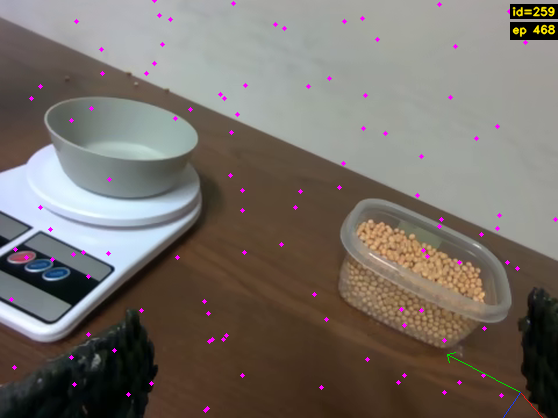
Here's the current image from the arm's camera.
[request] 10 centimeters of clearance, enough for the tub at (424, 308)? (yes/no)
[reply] No.
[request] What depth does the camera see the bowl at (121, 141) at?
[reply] Approximately 37.5 centimeters.
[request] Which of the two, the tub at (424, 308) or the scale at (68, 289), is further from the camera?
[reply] The tub.
